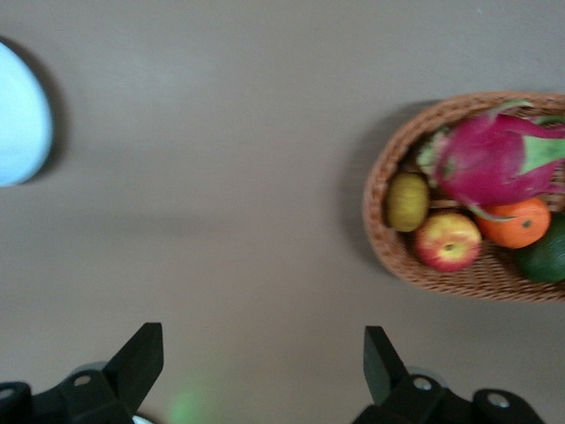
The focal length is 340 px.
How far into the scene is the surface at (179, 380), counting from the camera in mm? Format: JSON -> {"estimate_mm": 574}
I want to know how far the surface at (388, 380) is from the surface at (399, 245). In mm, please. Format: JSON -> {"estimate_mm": 331}
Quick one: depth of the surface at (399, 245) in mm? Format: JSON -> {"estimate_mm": 427}
